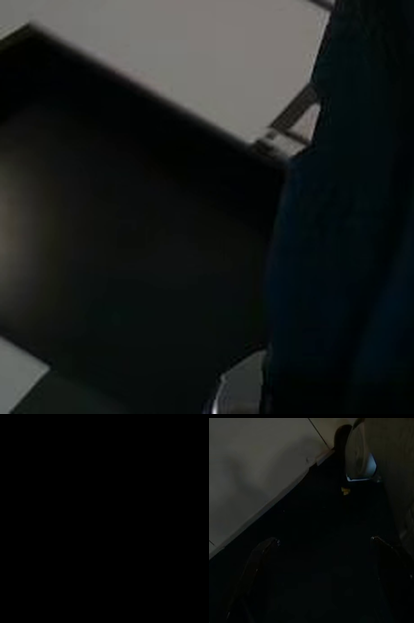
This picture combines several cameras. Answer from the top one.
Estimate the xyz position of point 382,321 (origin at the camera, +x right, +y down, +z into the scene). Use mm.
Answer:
(21, 14, 85)

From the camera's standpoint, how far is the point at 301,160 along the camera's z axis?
3.68 inches

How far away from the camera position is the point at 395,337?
8.4 cm

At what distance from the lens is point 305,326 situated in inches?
3.55

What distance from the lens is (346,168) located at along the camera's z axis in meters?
0.089

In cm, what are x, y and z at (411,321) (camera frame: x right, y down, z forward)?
(2.4, 1.3, 8.3)

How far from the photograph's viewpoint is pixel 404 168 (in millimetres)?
86

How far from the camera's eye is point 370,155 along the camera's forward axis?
88 millimetres

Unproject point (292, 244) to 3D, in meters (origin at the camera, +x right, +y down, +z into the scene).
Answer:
(0.011, 0.005, 0.092)

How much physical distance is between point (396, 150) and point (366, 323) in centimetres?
2.1

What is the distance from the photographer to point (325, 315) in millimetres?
89

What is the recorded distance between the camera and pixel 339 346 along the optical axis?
88 mm

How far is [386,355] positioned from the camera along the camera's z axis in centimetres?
8.5
